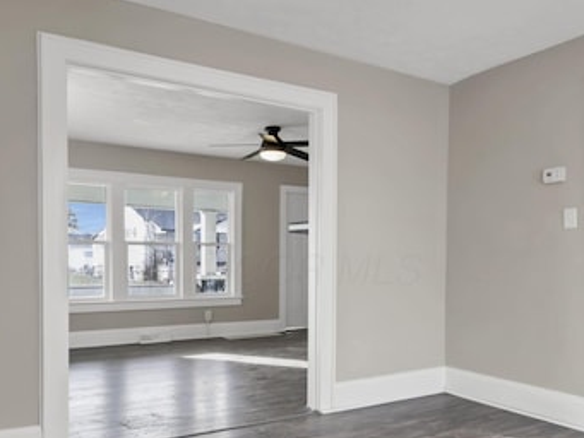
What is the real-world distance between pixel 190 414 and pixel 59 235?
160cm

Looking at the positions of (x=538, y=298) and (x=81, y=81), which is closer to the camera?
(x=538, y=298)

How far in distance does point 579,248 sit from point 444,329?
1325 millimetres

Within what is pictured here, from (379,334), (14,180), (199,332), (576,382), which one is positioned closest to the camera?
(14,180)

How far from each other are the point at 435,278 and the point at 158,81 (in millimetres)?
2627

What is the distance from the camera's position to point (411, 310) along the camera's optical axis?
4278mm

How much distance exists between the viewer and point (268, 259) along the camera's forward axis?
825 cm

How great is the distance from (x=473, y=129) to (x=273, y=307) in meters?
4.71

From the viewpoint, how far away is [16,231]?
2.90 metres

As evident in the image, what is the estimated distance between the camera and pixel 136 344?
692 centimetres

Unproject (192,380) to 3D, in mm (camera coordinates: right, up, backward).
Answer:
(-898, -1479, -4807)

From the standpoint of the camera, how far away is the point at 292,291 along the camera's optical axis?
8418mm

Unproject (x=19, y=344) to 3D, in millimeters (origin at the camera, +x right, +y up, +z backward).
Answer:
(-1438, -675, -2855)

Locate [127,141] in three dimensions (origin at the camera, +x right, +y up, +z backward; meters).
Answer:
(-2.04, 0.94, -6.90)

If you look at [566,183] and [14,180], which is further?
[566,183]

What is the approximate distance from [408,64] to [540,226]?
1548mm

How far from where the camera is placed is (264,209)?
8.23 metres

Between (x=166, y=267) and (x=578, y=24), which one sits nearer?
(x=578, y=24)

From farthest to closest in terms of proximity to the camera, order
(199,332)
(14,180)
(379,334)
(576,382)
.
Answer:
(199,332)
(379,334)
(576,382)
(14,180)

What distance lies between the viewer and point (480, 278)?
13.7ft

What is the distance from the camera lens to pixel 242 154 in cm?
751

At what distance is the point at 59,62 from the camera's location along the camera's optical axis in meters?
3.05

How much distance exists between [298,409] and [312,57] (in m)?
2.54
